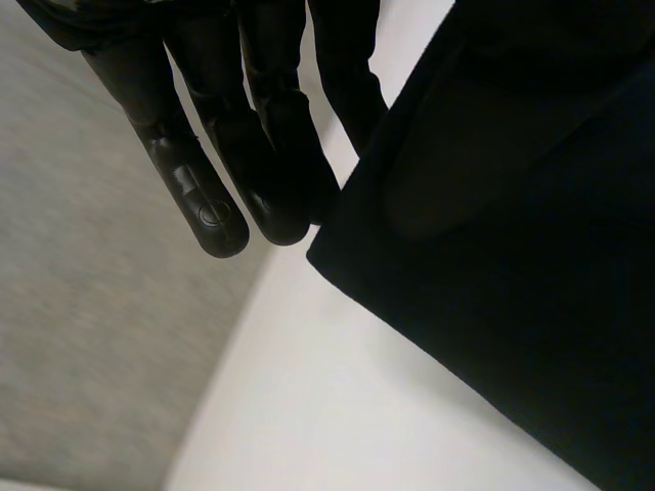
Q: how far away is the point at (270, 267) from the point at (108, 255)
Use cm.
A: 25.6 centimetres
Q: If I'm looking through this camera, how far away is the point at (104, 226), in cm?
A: 63.0 centimetres
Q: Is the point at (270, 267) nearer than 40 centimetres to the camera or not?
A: No
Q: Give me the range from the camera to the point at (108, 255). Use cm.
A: 63.5 centimetres
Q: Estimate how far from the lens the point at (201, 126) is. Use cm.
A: 68.4 centimetres
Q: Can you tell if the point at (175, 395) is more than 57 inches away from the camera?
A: No
